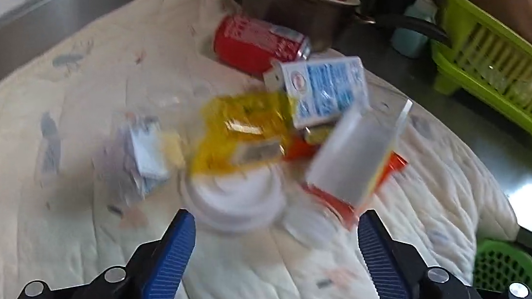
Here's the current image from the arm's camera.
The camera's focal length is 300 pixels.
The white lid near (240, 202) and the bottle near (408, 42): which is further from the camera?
I'd go with the bottle.
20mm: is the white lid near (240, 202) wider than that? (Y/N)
Y
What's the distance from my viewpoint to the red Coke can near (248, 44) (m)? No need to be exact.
Looks like 0.33m.
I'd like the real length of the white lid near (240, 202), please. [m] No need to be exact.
I'd put the white lid near (240, 202) at 0.08m.
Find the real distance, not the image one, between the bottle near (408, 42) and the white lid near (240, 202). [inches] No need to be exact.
That's roughly 19in.
